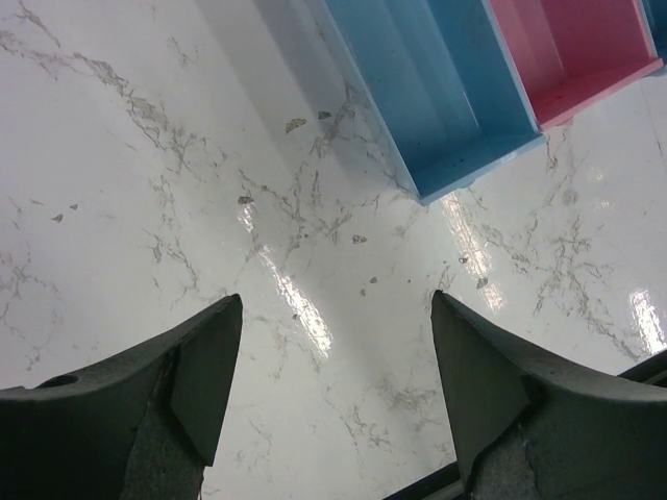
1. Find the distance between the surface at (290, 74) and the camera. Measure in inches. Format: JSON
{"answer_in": 10.6}
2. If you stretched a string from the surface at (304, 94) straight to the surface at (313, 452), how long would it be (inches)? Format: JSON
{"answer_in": 11.0}
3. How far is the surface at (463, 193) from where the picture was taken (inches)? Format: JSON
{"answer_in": 11.8}
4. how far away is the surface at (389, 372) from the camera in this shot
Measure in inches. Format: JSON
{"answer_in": 12.9}
